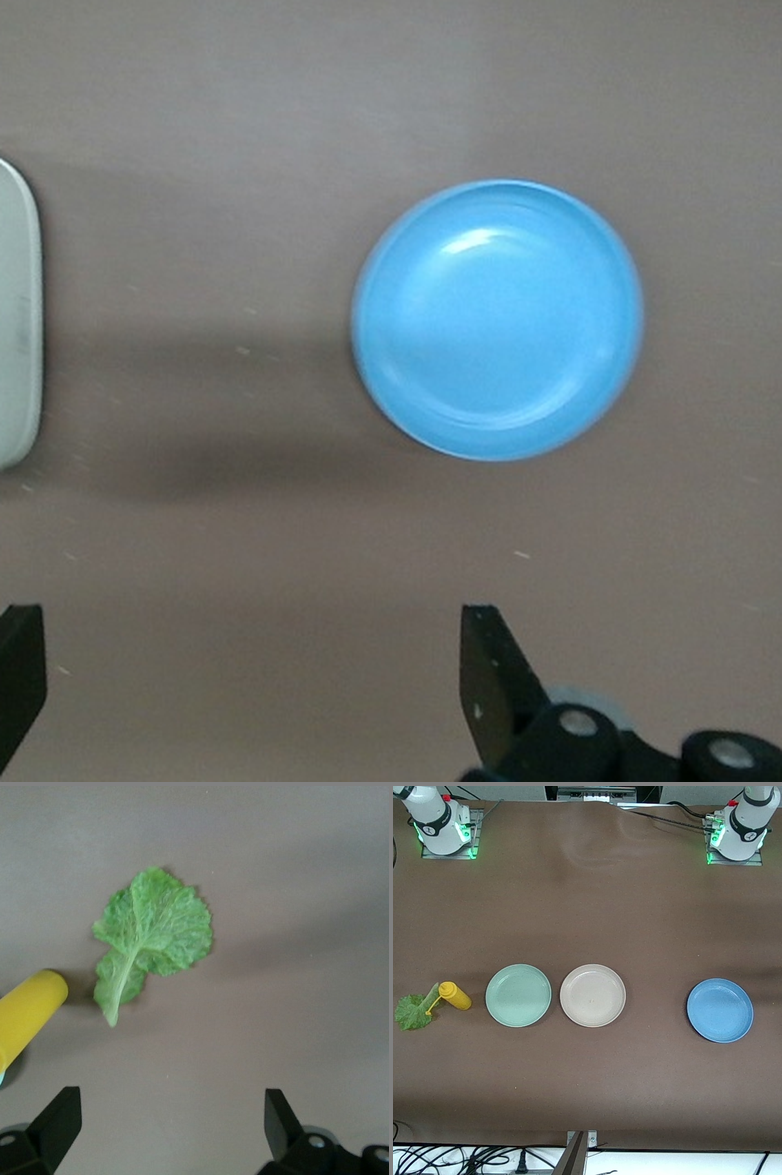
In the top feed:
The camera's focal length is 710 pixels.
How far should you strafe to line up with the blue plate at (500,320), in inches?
6.1in right
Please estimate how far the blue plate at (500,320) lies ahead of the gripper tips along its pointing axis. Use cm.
35.3cm
